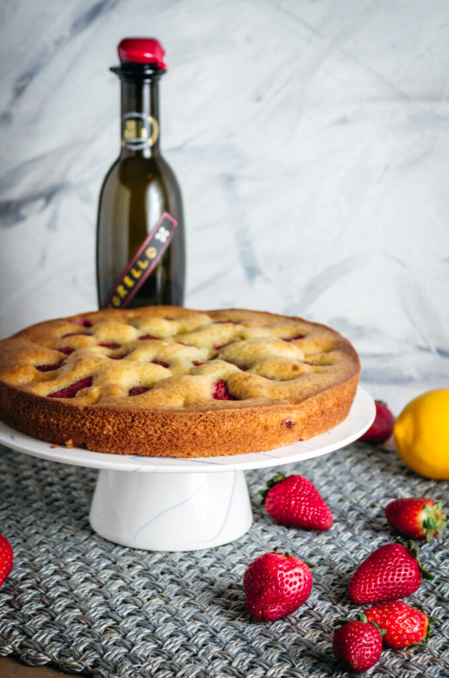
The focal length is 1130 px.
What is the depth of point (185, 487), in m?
0.711
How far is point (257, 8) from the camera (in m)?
1.006
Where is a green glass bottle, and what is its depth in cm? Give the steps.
Pixel: (141, 196)
Opposite edges: (139, 304), (141, 38)
Size in pixels = sqrt((141 - 139)**2 + (304 - 38)**2) = 266 px
True size ~ 20.9 cm
Distance = focal length * true size / size in pixels = 1130 * 20.9 / 266 = 88.8 cm
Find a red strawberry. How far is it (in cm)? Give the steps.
Pixel: (388, 574)
Opposite edges: (348, 593), (416, 560)
Size in pixels = sqrt((416 - 348)**2 + (593 - 560)**2) = 76 px
True size ~ 4.4 cm
Distance = focal length * true size / size in pixels = 1130 * 4.4 / 76 = 65.4 cm
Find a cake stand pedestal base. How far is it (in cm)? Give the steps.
Pixel: (171, 508)
Opposite edges: (91, 508), (251, 511)
Size in pixels = sqrt((251 - 91)**2 + (511 - 508)**2) = 160 px
True size ~ 10.1 cm
Distance = focal length * true size / size in pixels = 1130 * 10.1 / 160 = 71.3 cm
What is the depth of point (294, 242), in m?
1.078
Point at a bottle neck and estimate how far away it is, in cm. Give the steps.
Pixel: (140, 116)
Opposite edges: (140, 78), (140, 154)
Size in pixels = 154 - 78 = 76 px
True size ~ 5.9 cm
Distance = focal length * true size / size in pixels = 1130 * 5.9 / 76 = 87.7 cm
